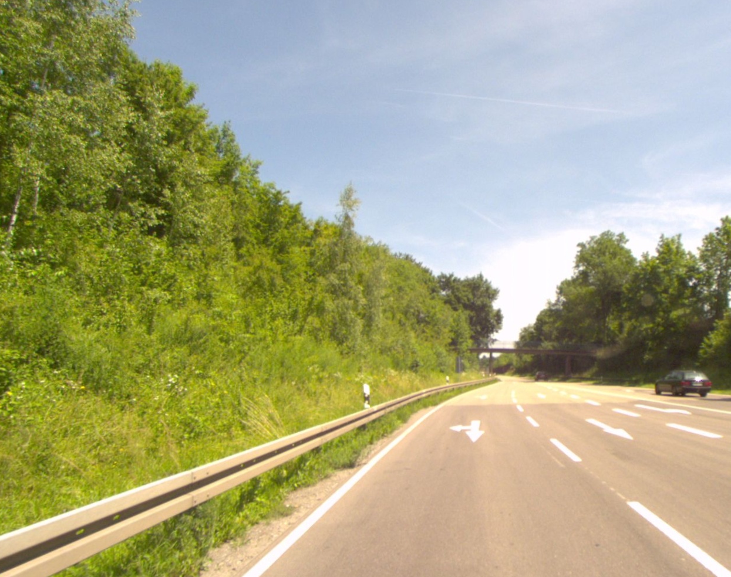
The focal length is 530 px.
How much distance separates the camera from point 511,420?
1738cm

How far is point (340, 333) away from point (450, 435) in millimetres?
21196

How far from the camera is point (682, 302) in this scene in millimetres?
51533

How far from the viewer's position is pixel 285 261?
33137 millimetres

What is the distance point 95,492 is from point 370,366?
3203 centimetres

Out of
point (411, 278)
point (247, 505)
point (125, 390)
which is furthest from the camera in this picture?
point (411, 278)

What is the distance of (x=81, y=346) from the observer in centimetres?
1071

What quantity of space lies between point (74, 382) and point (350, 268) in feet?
79.0

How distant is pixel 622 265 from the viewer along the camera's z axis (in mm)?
67208

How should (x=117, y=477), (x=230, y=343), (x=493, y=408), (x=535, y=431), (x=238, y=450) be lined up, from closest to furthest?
(x=117, y=477) → (x=238, y=450) → (x=535, y=431) → (x=230, y=343) → (x=493, y=408)

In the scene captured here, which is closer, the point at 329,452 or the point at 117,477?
the point at 117,477

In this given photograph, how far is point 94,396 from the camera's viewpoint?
35.4ft

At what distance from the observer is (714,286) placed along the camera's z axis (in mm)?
47831

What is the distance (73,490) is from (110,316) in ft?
28.2

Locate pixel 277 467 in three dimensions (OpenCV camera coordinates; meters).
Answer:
(-1.04, 2.20, 6.59)

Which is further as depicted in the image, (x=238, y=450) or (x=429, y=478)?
(x=238, y=450)

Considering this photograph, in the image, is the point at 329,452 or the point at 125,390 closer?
the point at 329,452

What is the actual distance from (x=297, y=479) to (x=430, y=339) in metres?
57.0

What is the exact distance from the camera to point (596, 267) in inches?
2803

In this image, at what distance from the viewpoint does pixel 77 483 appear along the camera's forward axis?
7630 millimetres

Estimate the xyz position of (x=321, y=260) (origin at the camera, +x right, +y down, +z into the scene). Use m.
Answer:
(-2.33, -1.54, 34.72)

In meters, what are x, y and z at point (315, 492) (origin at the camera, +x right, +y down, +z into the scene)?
(-0.69, 2.93, 7.56)

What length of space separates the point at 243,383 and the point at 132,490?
7494mm
